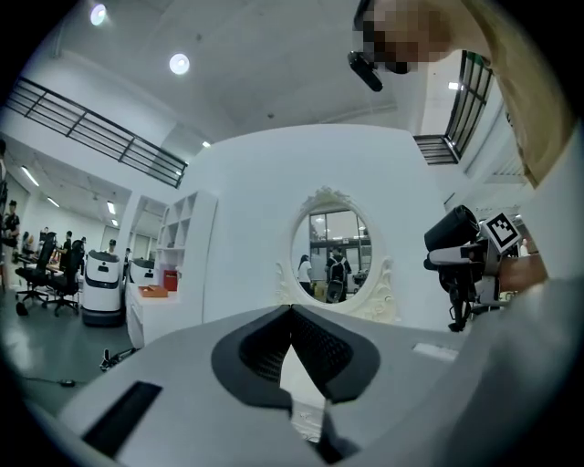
Depth-wise, pixel (239, 109) or pixel (404, 236): which comes first?
Pixel (404, 236)
distance from camera to pixel (387, 152)?
74.3 centimetres
How far into the scene is pixel (258, 144), counting from the camera?
146.0 centimetres
how about pixel (297, 301), is it farther than 40 centimetres from the camera
Return a boolean.
True
